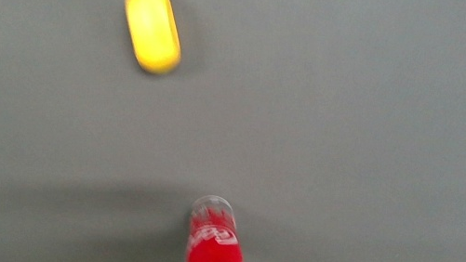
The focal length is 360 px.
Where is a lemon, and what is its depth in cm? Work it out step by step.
Pixel: (152, 24)
Endpoints: (128, 31), (175, 20)
Span in pixels = √((175 - 128)² + (31 - 20)²) = 48 px
Physical span ≈ 4.4 cm
Distance from the camera = focal length × physical span / span in pixels = 360 × 4.4 / 48 = 33.0 cm
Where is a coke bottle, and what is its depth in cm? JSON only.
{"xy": [214, 257], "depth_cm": 27.8}
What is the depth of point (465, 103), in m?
0.385
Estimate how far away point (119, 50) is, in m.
0.371
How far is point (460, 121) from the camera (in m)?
0.390
